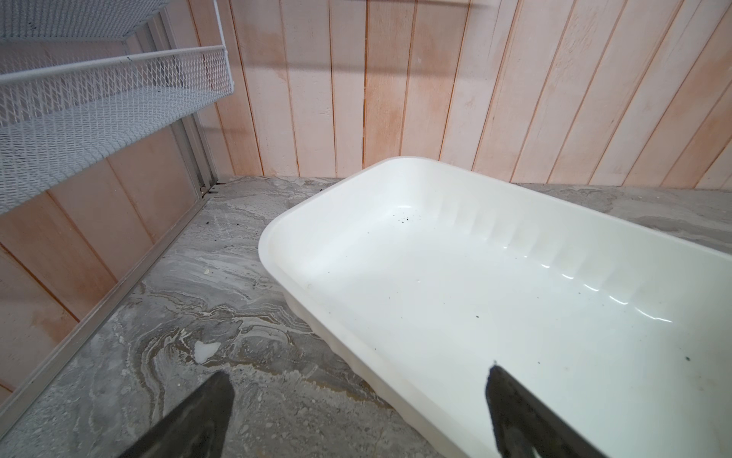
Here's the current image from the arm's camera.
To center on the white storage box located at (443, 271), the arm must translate right.
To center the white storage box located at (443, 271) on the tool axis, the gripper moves 8.9 centimeters right and 6.7 centimeters down.
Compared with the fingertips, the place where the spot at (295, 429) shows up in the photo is lower.
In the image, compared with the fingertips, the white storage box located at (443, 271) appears higher.
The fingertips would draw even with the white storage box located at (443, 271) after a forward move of 16.2 centimeters.
